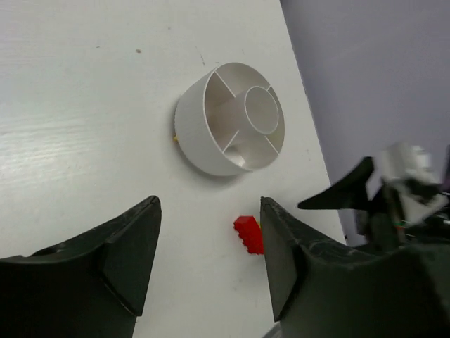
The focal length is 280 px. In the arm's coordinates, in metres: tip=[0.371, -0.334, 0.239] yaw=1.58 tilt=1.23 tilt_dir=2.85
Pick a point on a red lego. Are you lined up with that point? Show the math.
Red lego: at (247, 228)
Going straight down, the gripper lands at: (92, 220)
Gap right in the image ≈ 0.222 m
Gap up in the image ≈ -0.005 m
Image right, in the arm's axes = (cos(yaw), sin(yaw)) = (cos(1.58), sin(1.58)) = (-0.009, 1.000)
Image up, in the arm's axes = (-sin(yaw), cos(yaw)) = (-1.000, -0.009)
Move = gap right * image right + gap up * image up = 0.222 * (-0.009, 1.000) + (-0.005) * (-1.000, -0.009) = (0.003, 0.222) m
Goal = tip + move = (0.371, -0.334) + (0.003, 0.222) = (0.374, -0.112) m
Distance to move = sqrt(0.003^2 + 0.222^2) = 0.222 m
Lined up (within 0.02 m)? 0.222 >= 0.02, so no
